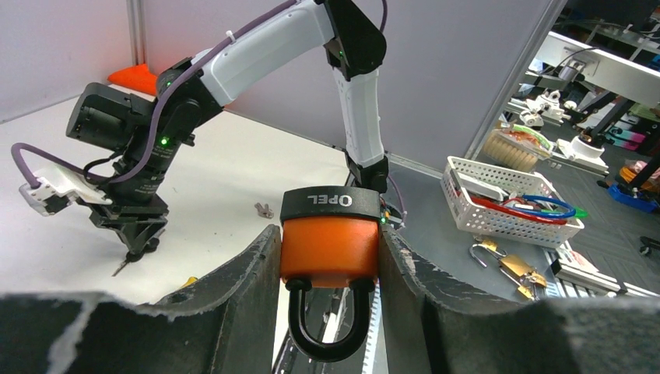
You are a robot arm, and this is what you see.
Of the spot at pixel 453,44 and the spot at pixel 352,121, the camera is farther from the spot at pixel 453,44.
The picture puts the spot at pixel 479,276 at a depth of 68 cm.
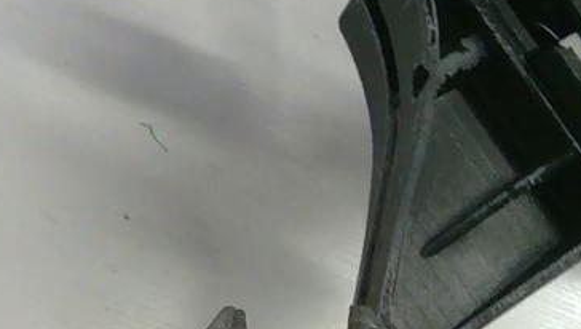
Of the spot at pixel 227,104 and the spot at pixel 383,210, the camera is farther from the spot at pixel 227,104.
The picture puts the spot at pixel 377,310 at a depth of 16 cm.
